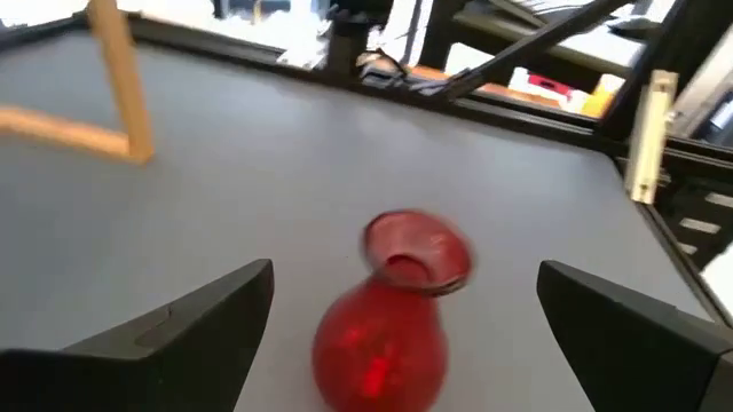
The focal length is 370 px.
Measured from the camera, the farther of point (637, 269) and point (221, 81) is point (221, 81).
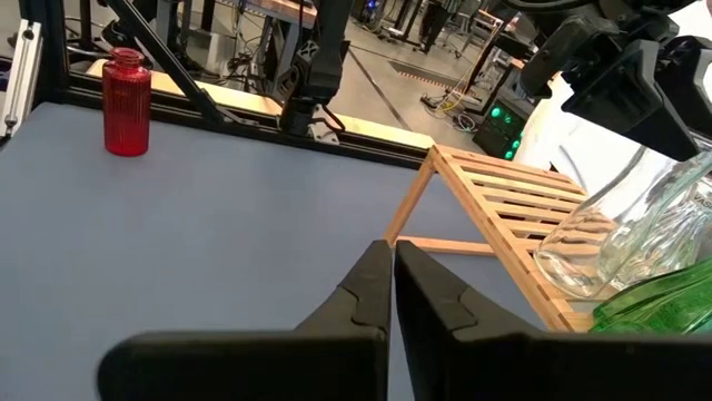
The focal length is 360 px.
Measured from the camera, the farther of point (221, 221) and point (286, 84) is point (286, 84).
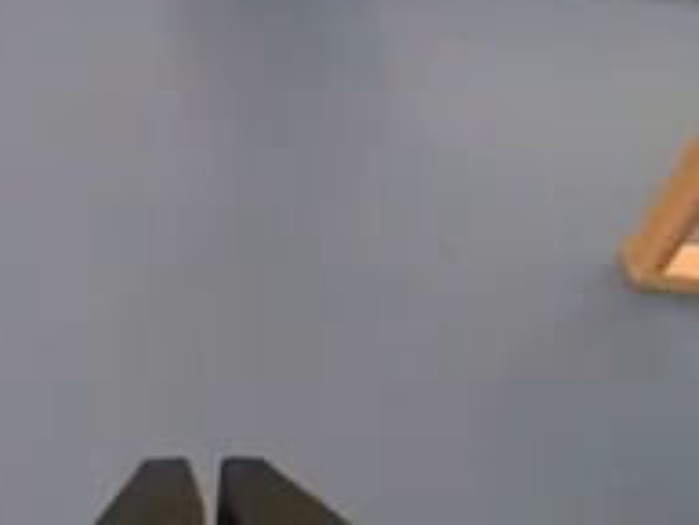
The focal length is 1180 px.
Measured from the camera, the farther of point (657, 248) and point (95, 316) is point (657, 248).
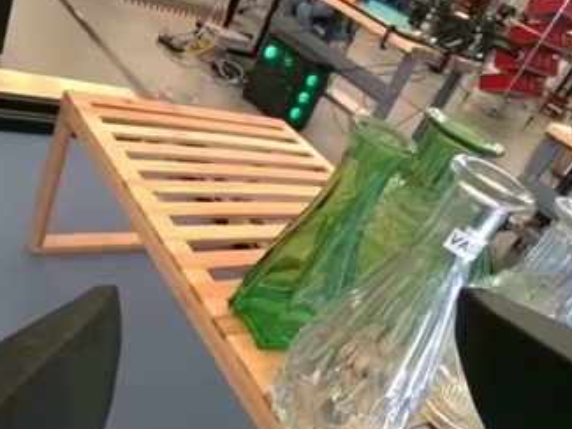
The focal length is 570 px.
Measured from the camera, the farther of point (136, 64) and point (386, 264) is point (136, 64).
